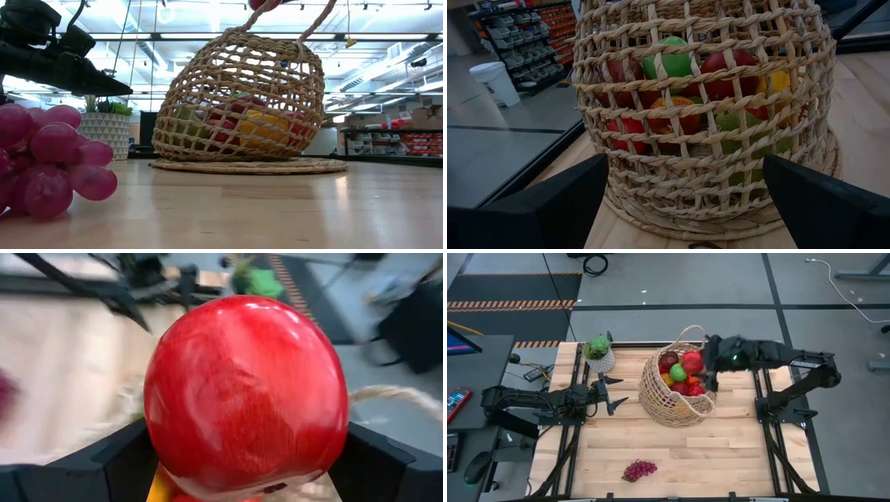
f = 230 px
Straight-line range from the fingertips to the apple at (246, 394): 1.8in.
